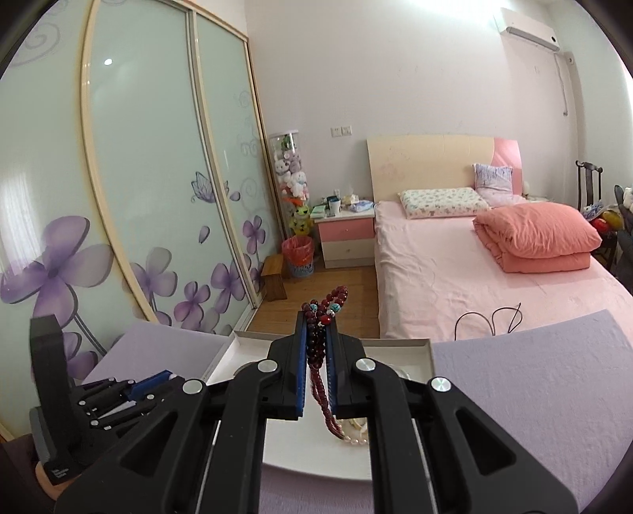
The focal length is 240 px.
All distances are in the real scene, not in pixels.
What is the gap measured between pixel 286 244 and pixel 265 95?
1.377m

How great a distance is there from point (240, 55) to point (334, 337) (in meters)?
2.338

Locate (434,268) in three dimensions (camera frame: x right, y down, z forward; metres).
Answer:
(0.556, 0.055, 1.047)

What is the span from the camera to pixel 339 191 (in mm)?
2106

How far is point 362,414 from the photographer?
0.063 m

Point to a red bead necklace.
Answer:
(318, 343)

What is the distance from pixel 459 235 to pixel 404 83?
1359mm

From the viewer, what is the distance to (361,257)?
1.974 m

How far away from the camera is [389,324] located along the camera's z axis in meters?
0.859

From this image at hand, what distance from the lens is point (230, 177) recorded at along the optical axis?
4.918 ft

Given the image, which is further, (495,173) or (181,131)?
(495,173)

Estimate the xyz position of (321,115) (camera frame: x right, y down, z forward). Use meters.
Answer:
(0.051, -1.201, 1.830)

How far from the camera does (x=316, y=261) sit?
2196mm

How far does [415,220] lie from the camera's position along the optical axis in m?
1.564

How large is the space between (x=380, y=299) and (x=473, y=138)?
165.1 centimetres

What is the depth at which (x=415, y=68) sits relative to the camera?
1.479 meters

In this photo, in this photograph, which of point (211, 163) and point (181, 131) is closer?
point (181, 131)

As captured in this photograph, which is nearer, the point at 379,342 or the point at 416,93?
the point at 379,342
